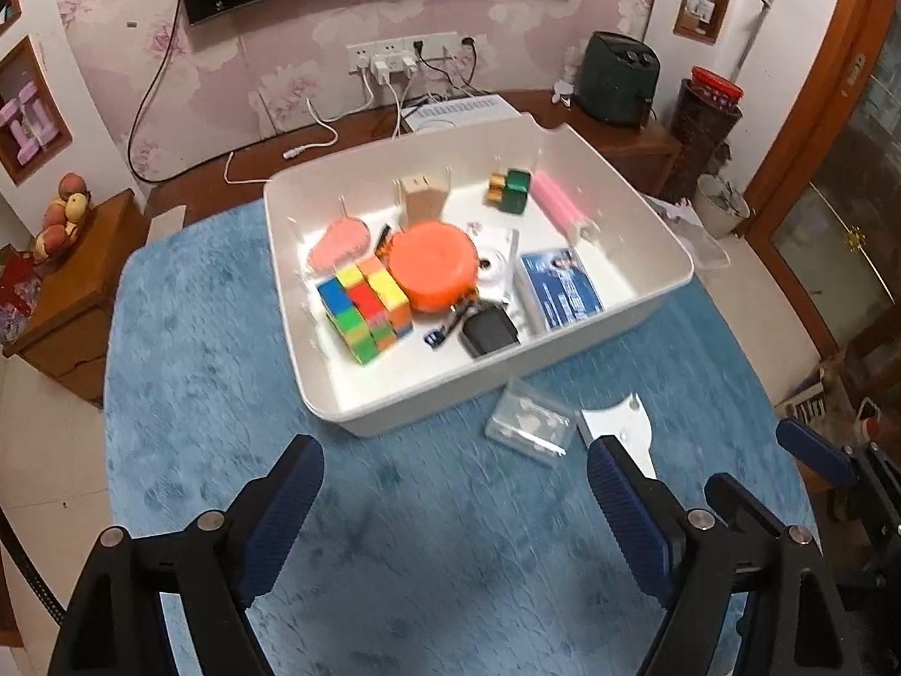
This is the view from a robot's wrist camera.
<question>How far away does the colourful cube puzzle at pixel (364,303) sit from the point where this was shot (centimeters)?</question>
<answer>The depth is 28.0 centimeters.</answer>
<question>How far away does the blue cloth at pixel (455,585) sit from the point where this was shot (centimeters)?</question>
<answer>The depth is 23.5 centimeters.</answer>
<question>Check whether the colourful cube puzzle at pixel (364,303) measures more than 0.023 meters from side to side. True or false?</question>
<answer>true</answer>
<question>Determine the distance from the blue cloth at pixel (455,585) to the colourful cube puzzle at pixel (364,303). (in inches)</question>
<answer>Straight line: 8.5 inches.</answer>
